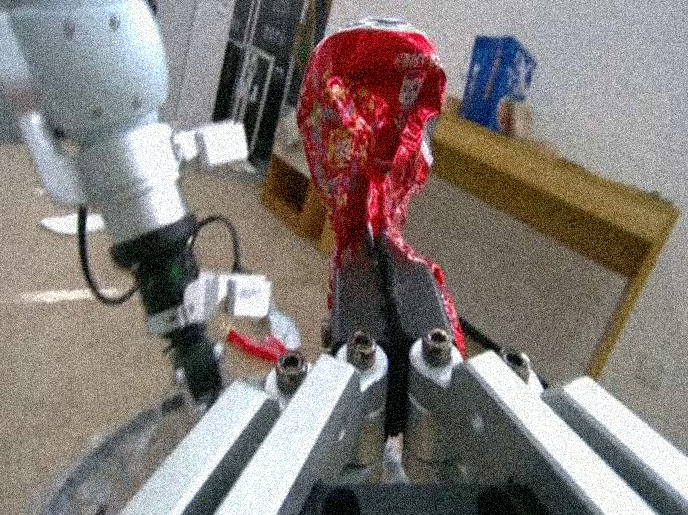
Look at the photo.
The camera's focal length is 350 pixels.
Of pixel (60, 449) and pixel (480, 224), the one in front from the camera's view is pixel (60, 449).
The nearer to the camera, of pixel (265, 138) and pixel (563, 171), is pixel (563, 171).
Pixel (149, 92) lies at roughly 0.27 m from the camera.
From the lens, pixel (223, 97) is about 3.02 m away.
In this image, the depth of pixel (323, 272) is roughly 1.82 m.
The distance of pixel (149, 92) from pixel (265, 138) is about 3.12 m.
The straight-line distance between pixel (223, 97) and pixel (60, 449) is 2.78 m.
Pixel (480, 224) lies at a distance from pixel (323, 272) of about 0.87 m.
